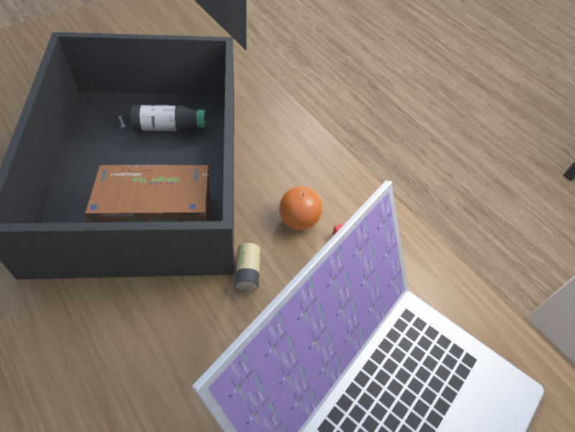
[request] Identify whichever of the battery at pixel x=247, y=267 and the bottle at pixel x=166, y=118 lies farther from the camera.
[reply] bottle
[request] Which is further off, the box at pixel x=149, y=194 or the point at x=330, y=126?
[reply] point at x=330, y=126
[request] Okay, the point at x=225, y=179 versus the point at x=384, y=87: which one's closer to the camera?
[reply] point at x=225, y=179
[request] Measure how far the bottle at pixel x=166, y=118 and the box at pixel x=149, y=194 are from each other. Use inches.
[reply] 7.7
[request] Please determine how far apart the battery at pixel x=247, y=267 and the point at x=80, y=183 are. Use inches.
[reply] 12.6
[request] How far is the point at x=23, y=139 from me, looking through this camera in inches?
[reply] 25.4
[request] Which lies at the greater depth: the point at x=80, y=183 or the point at x=209, y=92?
[reply] point at x=209, y=92
